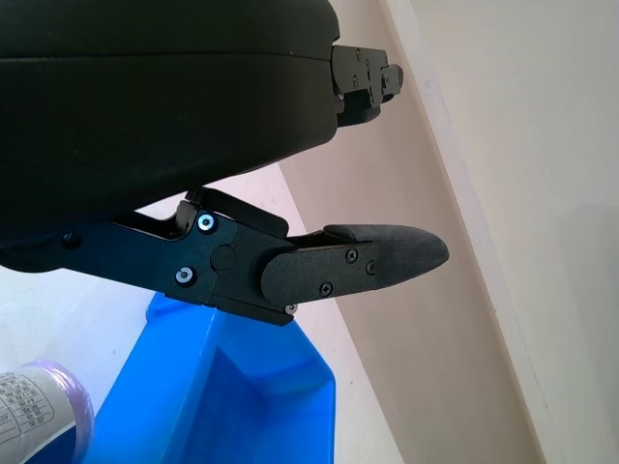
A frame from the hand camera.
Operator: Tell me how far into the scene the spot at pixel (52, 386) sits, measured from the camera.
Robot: 160mm
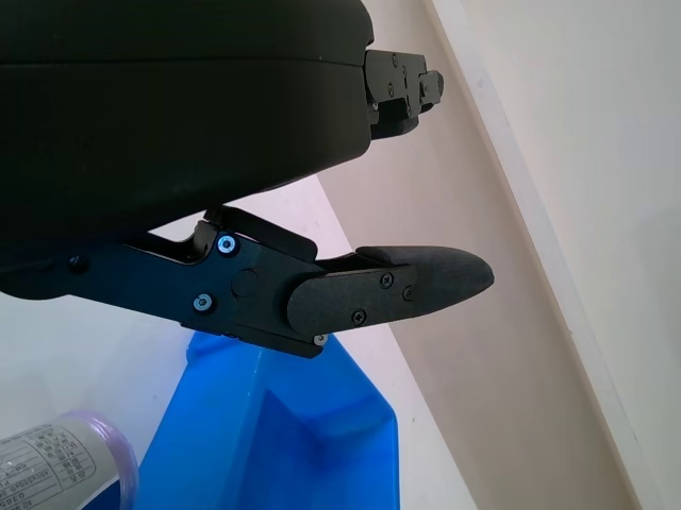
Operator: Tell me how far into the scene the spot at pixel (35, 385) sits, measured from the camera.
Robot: 181mm
